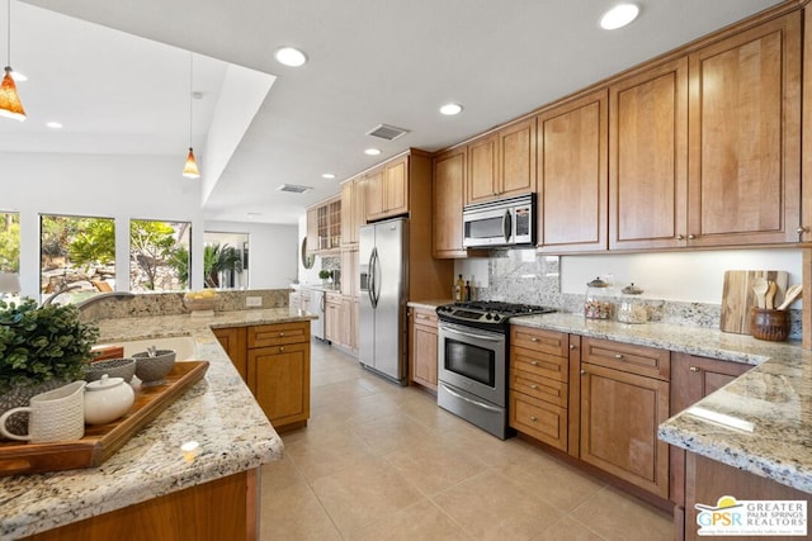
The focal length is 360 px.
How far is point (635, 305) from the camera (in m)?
2.441
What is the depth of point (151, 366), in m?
1.078
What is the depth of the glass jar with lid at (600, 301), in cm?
259.4
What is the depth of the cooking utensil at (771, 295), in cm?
188.9
